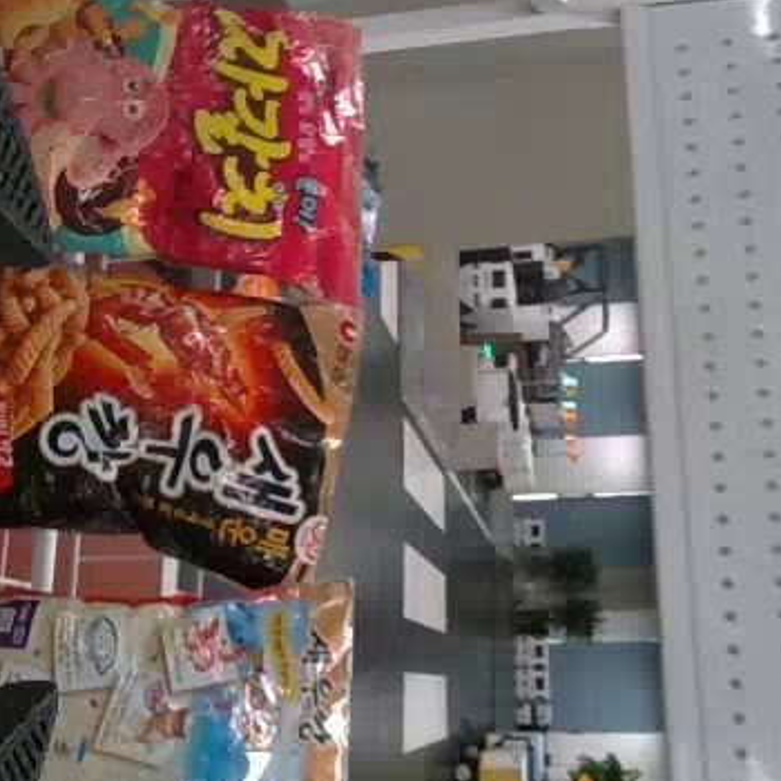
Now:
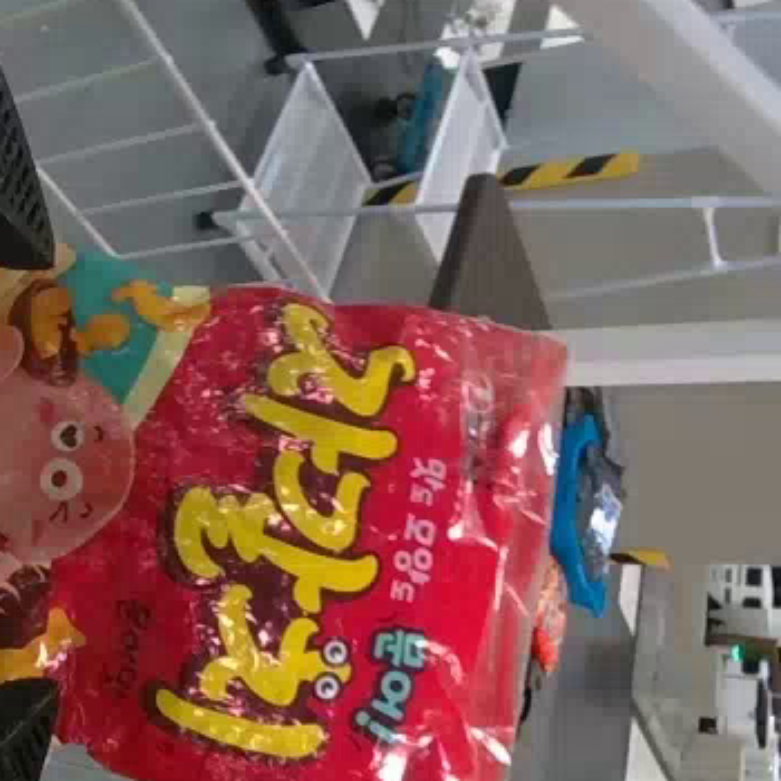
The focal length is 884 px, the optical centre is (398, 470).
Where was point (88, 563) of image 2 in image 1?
[155, 152]
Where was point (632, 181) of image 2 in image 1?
out of view
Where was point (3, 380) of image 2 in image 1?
[86, 58]
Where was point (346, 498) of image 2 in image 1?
[270, 112]
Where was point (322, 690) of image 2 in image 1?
[276, 206]
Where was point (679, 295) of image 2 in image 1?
[411, 1]
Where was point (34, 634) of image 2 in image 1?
[131, 192]
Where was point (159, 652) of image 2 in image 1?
[198, 195]
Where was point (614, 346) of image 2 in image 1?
[387, 27]
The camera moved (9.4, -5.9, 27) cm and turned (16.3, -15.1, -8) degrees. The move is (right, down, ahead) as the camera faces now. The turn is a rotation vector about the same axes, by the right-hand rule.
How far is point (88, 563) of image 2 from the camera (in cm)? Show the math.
In image 1: (155, 152)
Lens distortion: small
With the camera's turn undone = (155, 152) rotated by (-16.3, 15.1, 8) degrees = (427, 410)
Disparity in x = 427 - 88 = 339 px
Pixels from centre = 427 - 398 = 29 px
Depth = (focal length * move right - pixels from centre * move ahead) / disparity = (884 * 9.4 - 29 * 27) / 339 = (8309.6 - 783) / 339 = 7526.6 / 339 = 22.2 cm
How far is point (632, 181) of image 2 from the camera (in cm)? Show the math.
In image 1: out of view, so can't triangulate
Depth by eye ~ 199.2 cm
